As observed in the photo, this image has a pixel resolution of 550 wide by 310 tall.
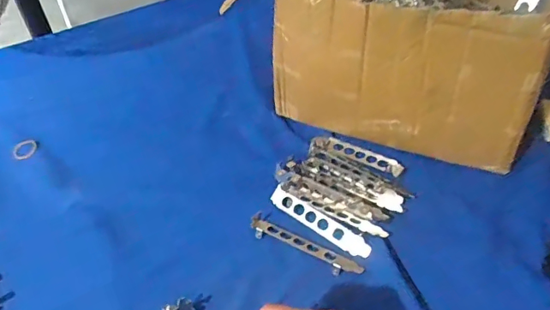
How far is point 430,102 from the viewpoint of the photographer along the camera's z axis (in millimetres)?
508

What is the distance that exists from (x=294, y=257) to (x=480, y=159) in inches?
9.33

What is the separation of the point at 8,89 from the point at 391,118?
57.1 cm

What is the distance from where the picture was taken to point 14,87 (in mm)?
732

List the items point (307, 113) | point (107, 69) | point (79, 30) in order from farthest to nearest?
point (79, 30) → point (107, 69) → point (307, 113)

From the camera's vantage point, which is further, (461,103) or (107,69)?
(107,69)

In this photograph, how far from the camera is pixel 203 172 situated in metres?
0.577

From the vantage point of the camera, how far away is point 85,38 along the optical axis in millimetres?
834

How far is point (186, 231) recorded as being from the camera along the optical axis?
512mm

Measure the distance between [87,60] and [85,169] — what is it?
0.847 ft

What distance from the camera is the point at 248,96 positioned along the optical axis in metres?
0.665

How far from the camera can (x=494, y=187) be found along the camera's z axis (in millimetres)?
546

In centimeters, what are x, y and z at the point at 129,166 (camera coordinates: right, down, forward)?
(-17.8, 1.4, 58.8)

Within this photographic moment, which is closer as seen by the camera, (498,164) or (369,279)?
(369,279)

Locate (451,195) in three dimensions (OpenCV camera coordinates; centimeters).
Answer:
(19.8, 4.6, 53.8)

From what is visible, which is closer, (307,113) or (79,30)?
(307,113)

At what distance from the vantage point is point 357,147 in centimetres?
58.5

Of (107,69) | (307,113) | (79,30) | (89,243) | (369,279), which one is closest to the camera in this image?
(369,279)

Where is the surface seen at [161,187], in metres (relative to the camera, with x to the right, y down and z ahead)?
(-0.133, 0.039, 0.564)

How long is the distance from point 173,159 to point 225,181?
79 millimetres

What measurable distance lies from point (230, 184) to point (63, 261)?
0.630 feet

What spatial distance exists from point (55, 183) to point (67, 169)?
2.4 centimetres

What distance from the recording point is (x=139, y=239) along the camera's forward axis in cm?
50.7
